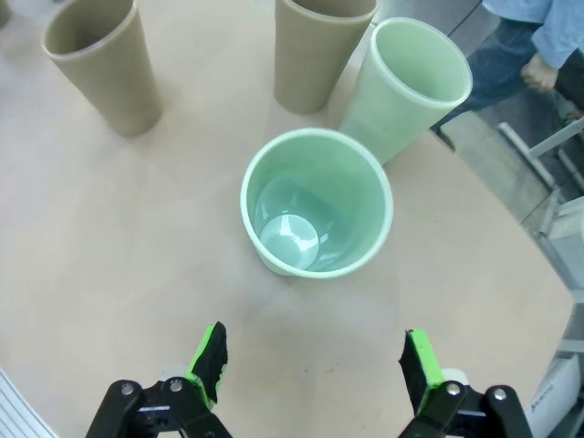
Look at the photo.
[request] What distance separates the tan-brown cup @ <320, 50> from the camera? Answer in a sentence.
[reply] Its depth is about 0.243 m.
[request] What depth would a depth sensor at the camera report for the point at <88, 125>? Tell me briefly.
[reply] Around 0.331 m.
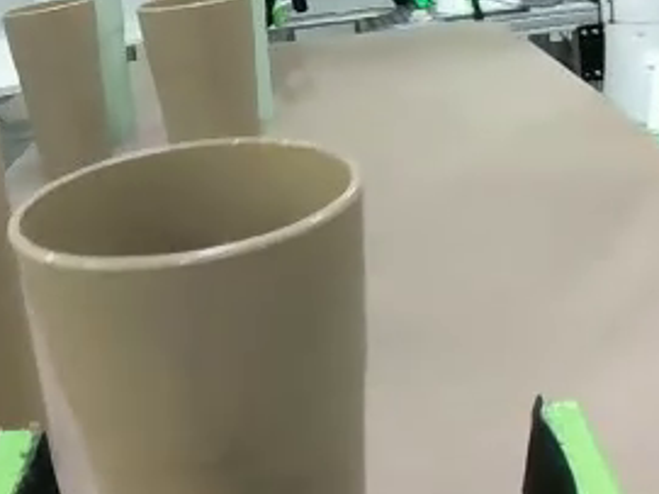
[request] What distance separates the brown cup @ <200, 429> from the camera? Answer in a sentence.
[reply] Its depth is about 0.201 m.
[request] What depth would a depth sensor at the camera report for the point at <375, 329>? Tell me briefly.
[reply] Around 0.478 m.
